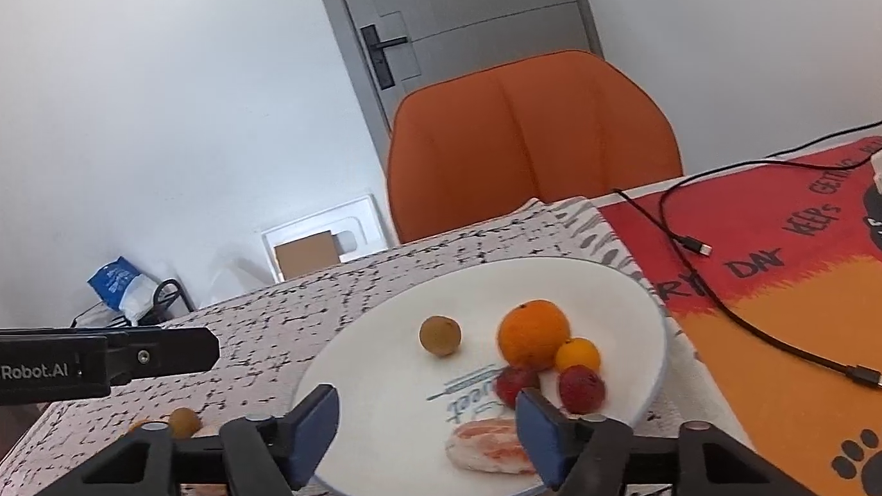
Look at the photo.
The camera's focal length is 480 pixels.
**Any idea how wide the brown fruit at (441, 333) is in centimeters? Tell me briefly.**
Roughly 2.8 centimeters.

**Looking at this photo, what's the depth of the larger orange at (534, 330) in centimeters? Tell me briefly.**
Close to 25.7 centimeters.

**Compute the norm of the vector from the brown fruit at (441, 333) to the larger orange at (534, 330). (in centimeters) Tell me briefly.**
It comes to 6.7 centimeters.

